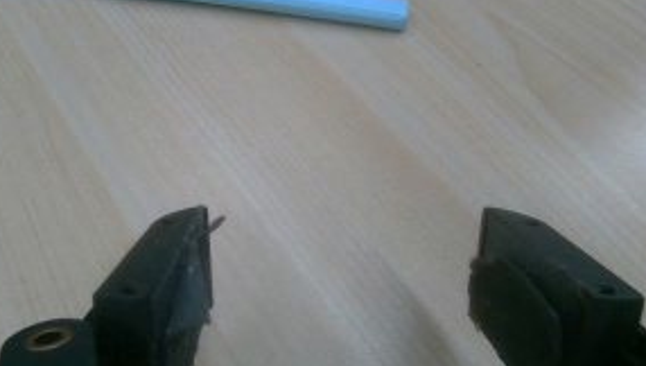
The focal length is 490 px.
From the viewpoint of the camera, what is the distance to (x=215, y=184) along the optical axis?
138 millimetres

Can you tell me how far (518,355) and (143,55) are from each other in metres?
0.142

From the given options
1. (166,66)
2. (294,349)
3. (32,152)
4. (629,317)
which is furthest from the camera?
(166,66)

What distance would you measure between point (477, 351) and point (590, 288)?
5.8cm

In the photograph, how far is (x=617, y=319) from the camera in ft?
0.217

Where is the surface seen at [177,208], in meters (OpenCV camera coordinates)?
(-0.040, 0.007, 0.132)

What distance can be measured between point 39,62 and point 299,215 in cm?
10.1

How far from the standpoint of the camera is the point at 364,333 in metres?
0.118

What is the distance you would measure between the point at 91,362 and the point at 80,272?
0.239ft

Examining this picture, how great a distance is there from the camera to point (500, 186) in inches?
5.81

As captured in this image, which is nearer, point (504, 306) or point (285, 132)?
point (504, 306)

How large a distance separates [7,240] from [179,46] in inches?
3.26

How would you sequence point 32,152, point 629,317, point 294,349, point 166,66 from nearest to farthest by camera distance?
point 629,317
point 294,349
point 32,152
point 166,66

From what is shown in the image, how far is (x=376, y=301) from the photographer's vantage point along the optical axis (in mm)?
123

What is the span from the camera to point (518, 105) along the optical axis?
16.7 centimetres

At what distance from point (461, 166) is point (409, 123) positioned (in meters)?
0.021

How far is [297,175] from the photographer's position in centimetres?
14.2

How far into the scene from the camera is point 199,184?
0.450 feet

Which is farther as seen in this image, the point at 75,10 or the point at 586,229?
the point at 75,10

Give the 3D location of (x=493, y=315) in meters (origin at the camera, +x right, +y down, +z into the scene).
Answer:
(0.031, 0.024, 0.089)

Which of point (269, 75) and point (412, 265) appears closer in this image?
point (412, 265)

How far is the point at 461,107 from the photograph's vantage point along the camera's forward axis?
6.46 inches

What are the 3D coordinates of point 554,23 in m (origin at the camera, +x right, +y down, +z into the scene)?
(0.088, -0.060, 0.193)
